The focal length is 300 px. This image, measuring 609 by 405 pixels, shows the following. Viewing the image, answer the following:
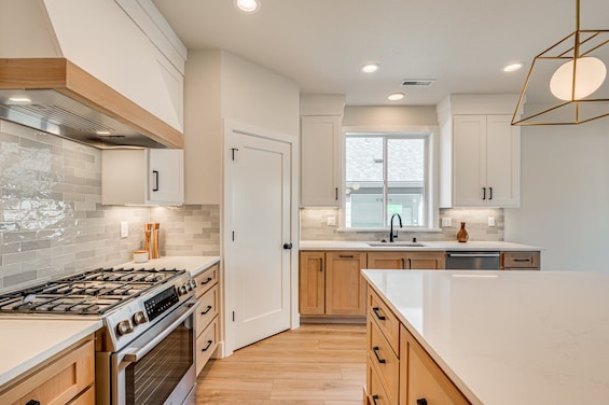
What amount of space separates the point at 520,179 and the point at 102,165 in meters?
4.33

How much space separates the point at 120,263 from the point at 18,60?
1.60 metres

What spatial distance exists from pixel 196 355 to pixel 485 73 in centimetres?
368

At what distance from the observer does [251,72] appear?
2825mm

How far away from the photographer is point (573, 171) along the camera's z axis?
3.89 m

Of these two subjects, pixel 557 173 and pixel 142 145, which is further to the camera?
pixel 557 173

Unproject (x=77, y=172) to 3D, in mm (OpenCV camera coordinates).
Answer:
(-1425, -184, 1833)

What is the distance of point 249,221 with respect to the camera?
9.10 feet

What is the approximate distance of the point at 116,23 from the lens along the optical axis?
1.61 m

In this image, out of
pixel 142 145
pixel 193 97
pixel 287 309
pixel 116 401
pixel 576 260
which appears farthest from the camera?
pixel 576 260

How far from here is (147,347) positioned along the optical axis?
4.11ft

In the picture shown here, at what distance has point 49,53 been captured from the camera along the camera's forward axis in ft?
3.43

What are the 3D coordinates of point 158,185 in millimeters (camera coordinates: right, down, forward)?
(-1093, -123, 2209)

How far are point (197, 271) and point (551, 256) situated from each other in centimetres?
430

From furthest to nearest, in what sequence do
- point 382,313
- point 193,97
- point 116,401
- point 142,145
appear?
point 193,97 → point 142,145 → point 382,313 → point 116,401

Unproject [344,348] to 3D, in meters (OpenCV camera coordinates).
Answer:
(0.37, 1.38, 2.80)

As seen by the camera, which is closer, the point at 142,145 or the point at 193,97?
the point at 142,145

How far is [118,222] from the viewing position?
7.29 feet

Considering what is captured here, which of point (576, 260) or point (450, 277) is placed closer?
point (450, 277)

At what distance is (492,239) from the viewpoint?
392cm

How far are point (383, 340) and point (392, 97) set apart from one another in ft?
10.0

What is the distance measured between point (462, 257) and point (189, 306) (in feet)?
9.44

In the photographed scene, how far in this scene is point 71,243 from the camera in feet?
5.79
